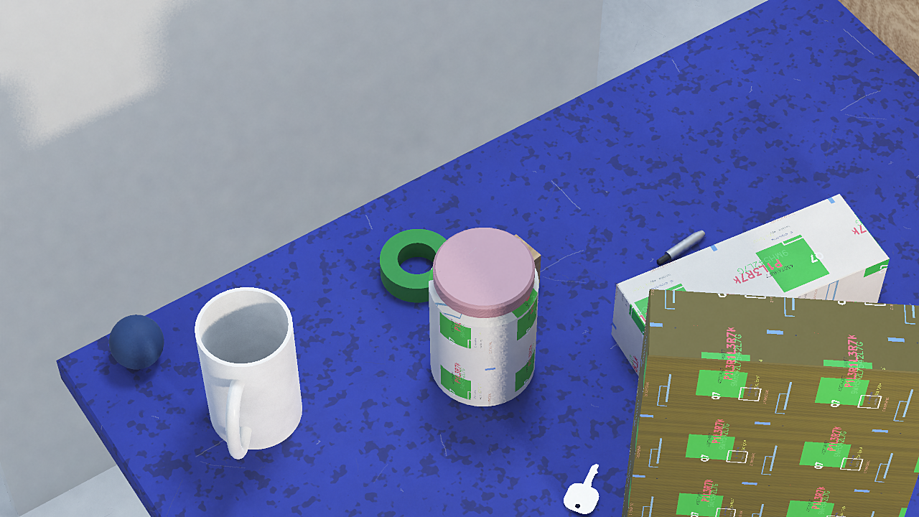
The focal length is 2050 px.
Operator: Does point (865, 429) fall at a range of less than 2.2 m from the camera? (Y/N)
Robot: Y
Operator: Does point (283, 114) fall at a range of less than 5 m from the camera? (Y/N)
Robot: Y
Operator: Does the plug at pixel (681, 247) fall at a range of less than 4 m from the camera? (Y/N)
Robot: Y
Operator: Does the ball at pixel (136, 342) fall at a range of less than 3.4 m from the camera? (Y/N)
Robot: Y
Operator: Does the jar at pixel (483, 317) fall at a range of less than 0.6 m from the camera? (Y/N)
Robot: N
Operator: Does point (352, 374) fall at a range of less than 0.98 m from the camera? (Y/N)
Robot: N
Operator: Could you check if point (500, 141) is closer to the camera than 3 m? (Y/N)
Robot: Y
